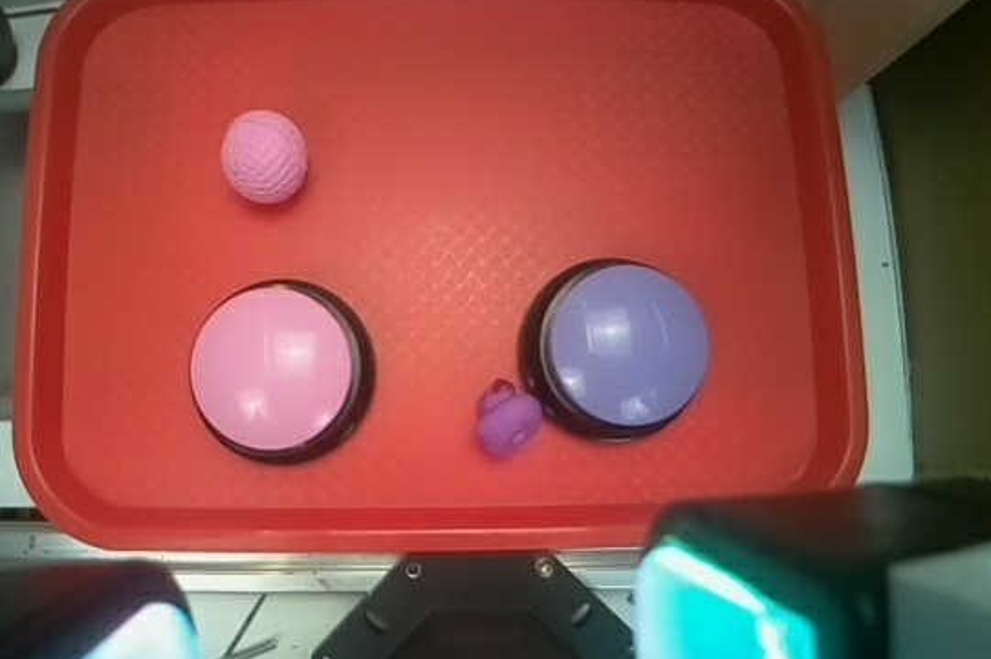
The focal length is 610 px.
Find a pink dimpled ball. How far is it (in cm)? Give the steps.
Position in the image: (266, 156)
Opposite edges: (263, 110), (263, 204)
Apparent size = 204 - 110 = 94 px
Real size ≈ 4.2 cm
Depth = focal length × real size / apparent size = 610 × 4.2 / 94 = 27.3 cm
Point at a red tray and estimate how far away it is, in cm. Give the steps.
Position in the image: (420, 61)
Opposite edges: (22, 251), (852, 251)
Apparent size = 852 - 22 = 830 px
Real size ≈ 41.6 cm
Depth = focal length × real size / apparent size = 610 × 41.6 / 830 = 30.6 cm
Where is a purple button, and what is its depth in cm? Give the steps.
Position in the image: (623, 337)
Opposite edges: (571, 281), (676, 415)
Apparent size = √((676 - 571)² + (415 - 281)²) = 170 px
Real size ≈ 7.5 cm
Depth = focal length × real size / apparent size = 610 × 7.5 / 170 = 26.9 cm
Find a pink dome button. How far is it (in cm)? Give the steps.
Position in the image: (273, 367)
Opposite edges: (282, 282), (282, 462)
Apparent size = 462 - 282 = 180 px
Real size ≈ 7.9 cm
Depth = focal length × real size / apparent size = 610 × 7.9 / 180 = 26.8 cm
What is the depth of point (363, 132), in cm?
30.8
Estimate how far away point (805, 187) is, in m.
0.31
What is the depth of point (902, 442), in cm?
31.4
